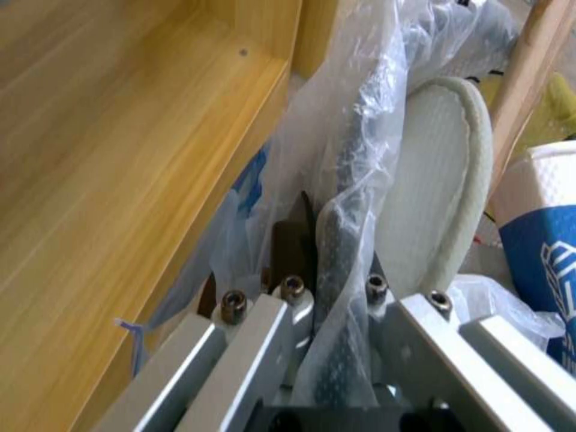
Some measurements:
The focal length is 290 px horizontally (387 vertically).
Query: Less than 20 centimetres between the lens and the spot at (x=262, y=131)? Answer yes or no.
Result: No
Query: Estimate how far from the lens the spot at (x=324, y=348) is.
Result: Depth: 9.7 centimetres.
Query: How far does the spot at (x=411, y=148) lie from the point of view of this shot?
Result: Roughly 14.7 centimetres from the viewpoint.
Query: Give me the depth of the spot at (x=437, y=38).
Result: Estimated at 13.9 centimetres.
Query: How far off is the spot at (x=158, y=381) from whoever took this picture?
Result: Depth: 7.0 centimetres.
